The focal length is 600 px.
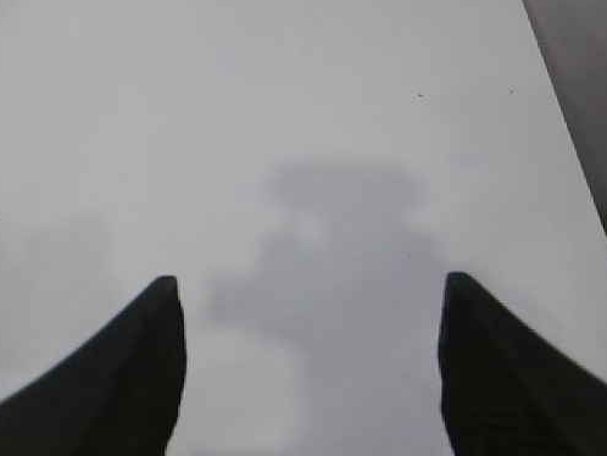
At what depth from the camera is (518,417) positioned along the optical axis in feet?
0.267

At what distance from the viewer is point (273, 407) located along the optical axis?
338mm

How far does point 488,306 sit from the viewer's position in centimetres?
10.2

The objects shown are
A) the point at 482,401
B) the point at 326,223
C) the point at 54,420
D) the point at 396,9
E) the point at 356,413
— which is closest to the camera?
the point at 54,420

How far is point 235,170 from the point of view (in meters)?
0.419

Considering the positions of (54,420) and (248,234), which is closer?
(54,420)

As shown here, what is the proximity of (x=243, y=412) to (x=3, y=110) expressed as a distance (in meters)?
0.275

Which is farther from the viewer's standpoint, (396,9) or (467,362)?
(396,9)

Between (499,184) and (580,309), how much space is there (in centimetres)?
10.1

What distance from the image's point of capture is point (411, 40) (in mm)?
504

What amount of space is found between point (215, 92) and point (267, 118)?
48 millimetres

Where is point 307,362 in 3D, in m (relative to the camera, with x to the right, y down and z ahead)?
(0.003, 0.078, 0.353)

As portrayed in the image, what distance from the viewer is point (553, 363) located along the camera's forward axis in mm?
86

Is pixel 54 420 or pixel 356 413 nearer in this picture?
pixel 54 420

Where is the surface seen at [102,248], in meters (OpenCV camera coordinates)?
(-0.125, 0.012, 0.379)

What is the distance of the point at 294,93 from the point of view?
46.1 centimetres

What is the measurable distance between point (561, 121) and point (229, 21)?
28.3cm

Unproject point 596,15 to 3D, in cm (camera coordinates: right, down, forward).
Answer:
(39.6, -28.7, 79.0)

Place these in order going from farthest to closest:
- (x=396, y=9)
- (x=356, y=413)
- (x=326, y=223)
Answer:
(x=396, y=9)
(x=326, y=223)
(x=356, y=413)

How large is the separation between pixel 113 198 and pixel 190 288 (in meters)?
0.085

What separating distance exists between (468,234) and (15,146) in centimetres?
31.6

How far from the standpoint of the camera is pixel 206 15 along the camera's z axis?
500mm

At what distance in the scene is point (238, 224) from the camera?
0.396 m
